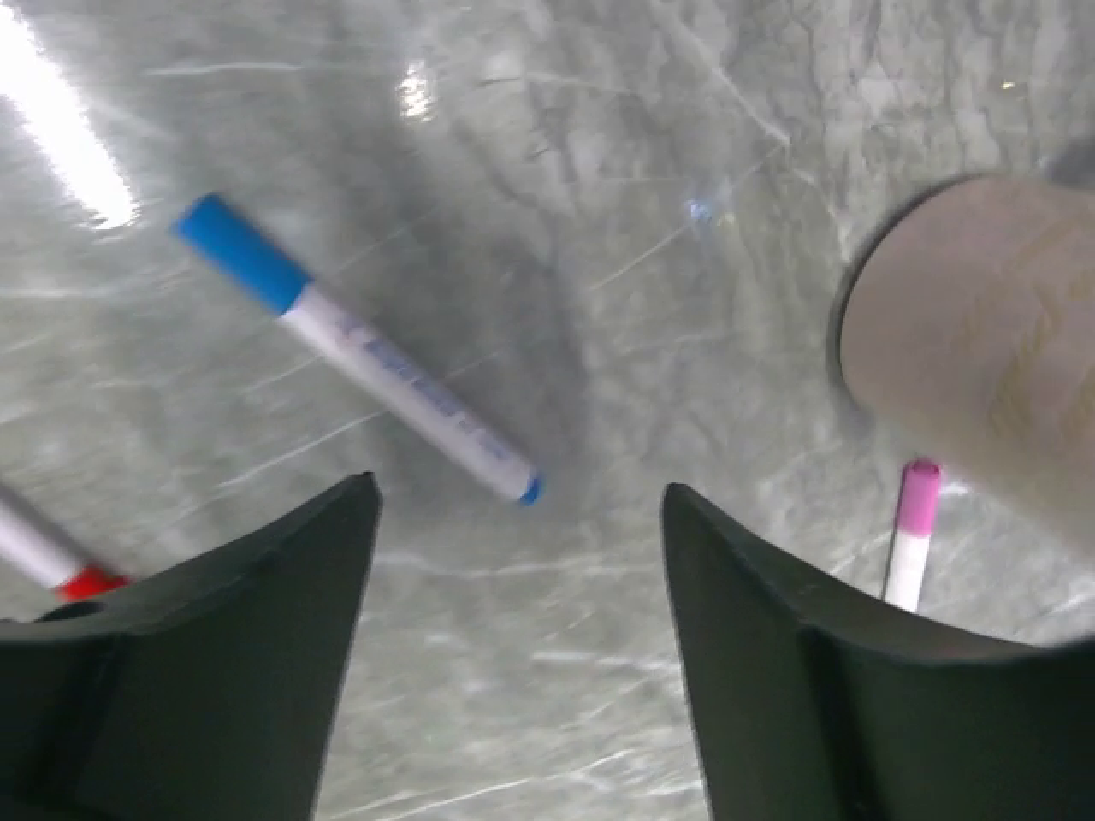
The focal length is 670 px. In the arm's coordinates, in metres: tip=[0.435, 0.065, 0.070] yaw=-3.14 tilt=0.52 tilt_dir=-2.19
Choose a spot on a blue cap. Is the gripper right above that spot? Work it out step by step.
Blue cap: pixel (238, 252)
Going straight down, the gripper lands at: (467, 393)
Gap right in the picture ≈ -0.054 m
Gap up in the picture ≈ 0.046 m
Picture right, in the arm's axes = (cos(yaw), sin(yaw)) = (cos(-3.14), sin(-3.14)) = (-1.000, -0.002)
Picture up, in the arm's axes = (-sin(yaw), cos(yaw)) = (0.002, -1.000)
Move = gap right * picture right + gap up * picture up = -0.054 * (-1.000, -0.002) + 0.046 * (0.002, -1.000) = (0.054, -0.046) m
New position = tip + move = (0.435, 0.065) + (0.054, -0.046) = (0.489, 0.019) m
Length of the move = sqrt(0.054^2 + (-0.046)^2) = 0.071 m
Lined up (within 0.02 m)? 0.071 >= 0.02, so no
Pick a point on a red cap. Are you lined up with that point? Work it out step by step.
Red cap: pixel (84, 582)
Going straight down, the gripper lands at: (467, 393)
Gap right in the picture ≈ -0.112 m
Gap up in the picture ≈ -0.044 m
Picture right, in the arm's axes = (cos(yaw), sin(yaw)) = (cos(-3.14), sin(-3.14)) = (-1.000, -0.002)
Picture up, in the arm's axes = (-sin(yaw), cos(yaw)) = (0.002, -1.000)
Move = gap right * picture right + gap up * picture up = -0.112 * (-1.000, -0.002) + (-0.044) * (0.002, -1.000) = (0.112, 0.044) m
New position = tip + move = (0.435, 0.065) + (0.112, 0.044) = (0.547, 0.109) m
Length of the move = sqrt(0.112^2 + 0.044^2) = 0.120 m
Lined up (within 0.02 m)? 0.120 >= 0.02, so no
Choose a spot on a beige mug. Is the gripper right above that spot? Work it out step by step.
Beige mug: pixel (976, 360)
Going straight down, the gripper lands at: (467, 393)
Gap right in the picture ≈ 0.117 m
Gap up in the picture ≈ 0.021 m
Picture right, in the arm's axes = (cos(yaw), sin(yaw)) = (cos(-3.14), sin(-3.14)) = (-1.000, -0.002)
Picture up, in the arm's axes = (-sin(yaw), cos(yaw)) = (0.002, -1.000)
Move = gap right * picture right + gap up * picture up = 0.117 * (-1.000, -0.002) + 0.021 * (0.002, -1.000) = (-0.117, -0.021) m
New position = tip + move = (0.435, 0.065) + (-0.117, -0.021) = (0.318, 0.044) m
Length of the move = sqrt((-0.117)^2 + (-0.021)^2) = 0.119 m
Lined up (within 0.02 m)? 0.119 >= 0.02, so no
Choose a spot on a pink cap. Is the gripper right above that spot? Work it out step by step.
Pink cap: pixel (921, 496)
Going straight down, the gripper lands at: (467, 393)
Gap right in the picture ≈ 0.176 m
Gap up in the picture ≈ -0.063 m
Picture right, in the arm's axes = (cos(yaw), sin(yaw)) = (cos(-3.14), sin(-3.14)) = (-1.000, -0.002)
Picture up, in the arm's axes = (-sin(yaw), cos(yaw)) = (0.002, -1.000)
Move = gap right * picture right + gap up * picture up = 0.176 * (-1.000, -0.002) + (-0.063) * (0.002, -1.000) = (-0.176, 0.063) m
New position = tip + move = (0.435, 0.065) + (-0.176, 0.063) = (0.259, 0.128) m
Length of the move = sqrt((-0.176)^2 + 0.063^2) = 0.187 m
Lined up (within 0.02 m)? 0.187 >= 0.02, so no
